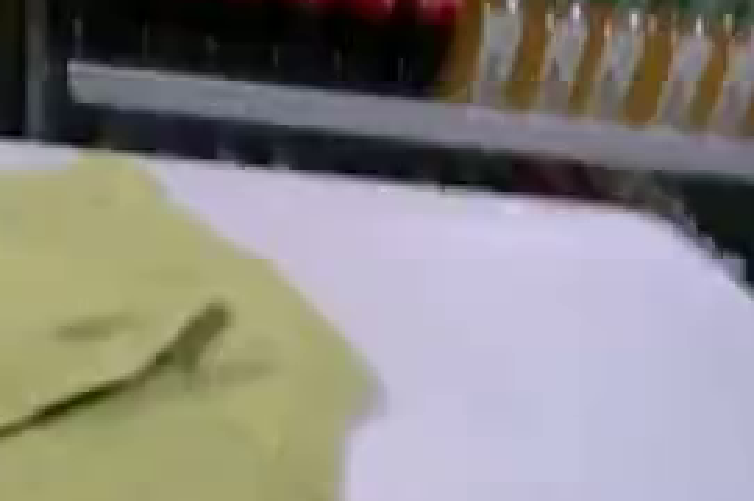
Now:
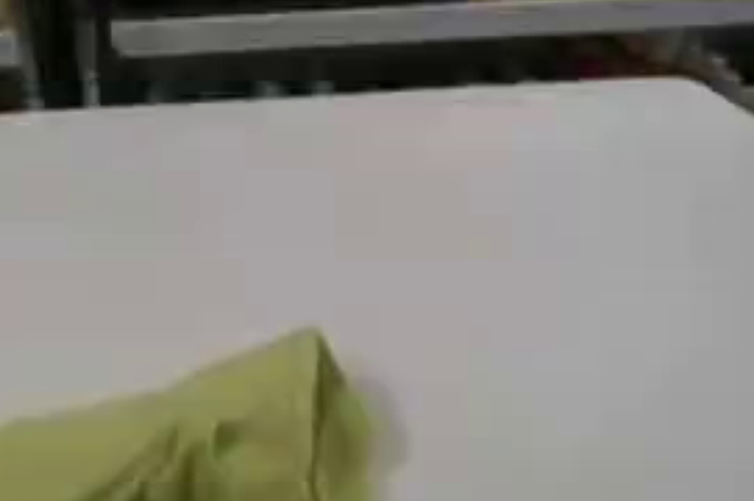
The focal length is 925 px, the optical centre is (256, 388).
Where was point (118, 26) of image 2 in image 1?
[76, 68]
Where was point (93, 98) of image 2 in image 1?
[38, 136]
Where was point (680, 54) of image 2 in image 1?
[640, 192]
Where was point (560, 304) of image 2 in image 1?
[486, 446]
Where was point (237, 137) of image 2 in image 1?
[158, 196]
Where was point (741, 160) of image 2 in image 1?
[702, 309]
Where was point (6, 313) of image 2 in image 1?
out of view
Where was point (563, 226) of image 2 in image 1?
[502, 353]
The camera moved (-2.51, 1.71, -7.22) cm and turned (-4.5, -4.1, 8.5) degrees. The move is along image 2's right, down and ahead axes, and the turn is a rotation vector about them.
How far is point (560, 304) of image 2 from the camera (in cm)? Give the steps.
In image 1: (486, 446)
Lens distortion: small
With the camera's turn undone = (486, 446) rotated by (4.5, 4.1, -8.5) degrees = (558, 334)
Shift in y = 334 − 304 = 30 px
Pixels from centre = 334 − 388 = -54 px
Depth = (focal length × move down − pixels from centre × move ahead) ÷ shift = (925 × 1.71 − (-54) × (-7.22)) ÷ 30 = (1581.75 − 389.88) ÷ 30 = 1191.87 ÷ 30 = 39.7 cm
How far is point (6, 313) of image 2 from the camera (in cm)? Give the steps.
In image 1: out of view, so can't triangulate
Depth ≈ 41.0 cm
